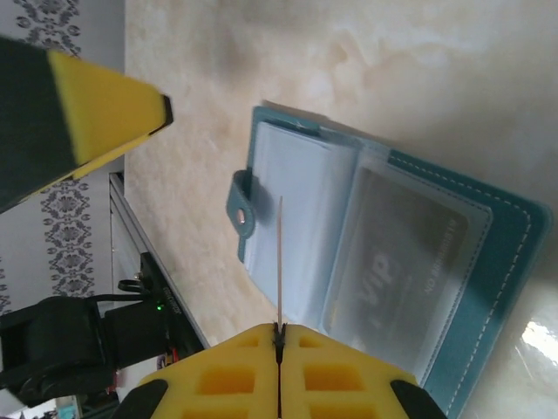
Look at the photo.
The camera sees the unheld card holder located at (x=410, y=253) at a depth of 12 cm.
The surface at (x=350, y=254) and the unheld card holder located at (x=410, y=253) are 3 cm apart.
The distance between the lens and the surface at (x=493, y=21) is 10 cm.
